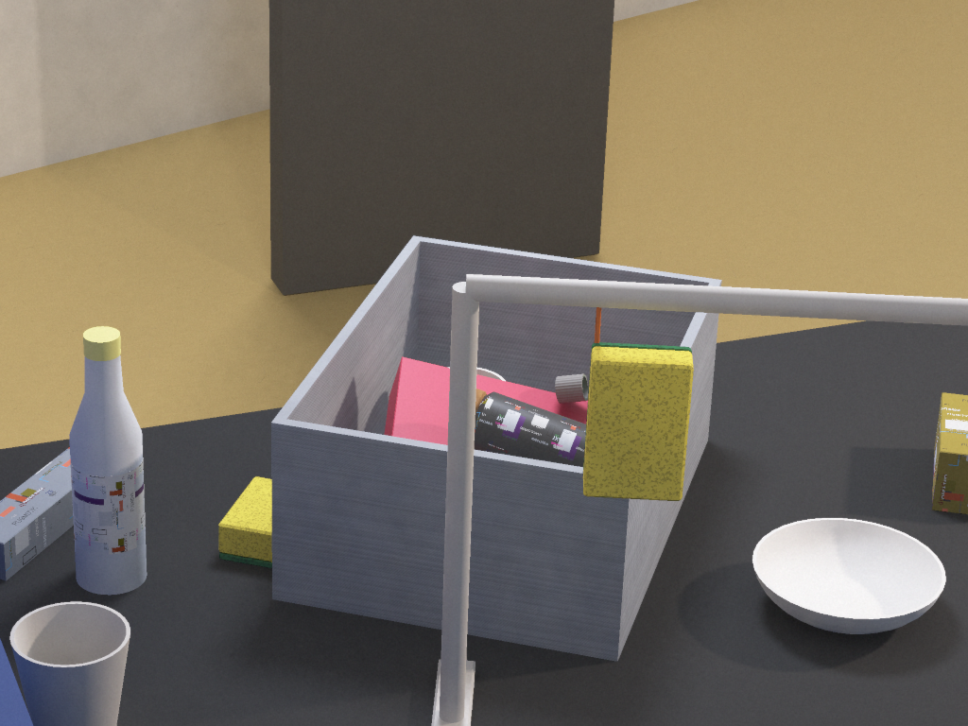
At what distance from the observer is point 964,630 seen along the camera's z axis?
2055mm

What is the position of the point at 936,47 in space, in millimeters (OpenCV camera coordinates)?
(1051, -733, 5650)

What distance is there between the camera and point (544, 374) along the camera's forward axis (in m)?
2.346

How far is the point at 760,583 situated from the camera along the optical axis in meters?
2.048

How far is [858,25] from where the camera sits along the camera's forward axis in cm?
577.2

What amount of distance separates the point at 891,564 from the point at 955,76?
3.537 metres

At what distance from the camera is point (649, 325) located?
7.523 ft

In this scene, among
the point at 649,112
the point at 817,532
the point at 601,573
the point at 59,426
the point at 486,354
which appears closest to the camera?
the point at 601,573

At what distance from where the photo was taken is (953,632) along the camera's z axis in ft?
6.727

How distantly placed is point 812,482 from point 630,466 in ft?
1.827

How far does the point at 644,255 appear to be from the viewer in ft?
14.890

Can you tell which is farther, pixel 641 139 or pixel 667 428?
pixel 641 139

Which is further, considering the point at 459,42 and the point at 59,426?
the point at 459,42

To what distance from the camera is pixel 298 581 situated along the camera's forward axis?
2.046 m

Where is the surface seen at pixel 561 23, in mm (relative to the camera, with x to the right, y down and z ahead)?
(136, -600, 4290)

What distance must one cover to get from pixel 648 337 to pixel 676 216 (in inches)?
95.77

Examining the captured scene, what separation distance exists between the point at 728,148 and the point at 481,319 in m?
2.774
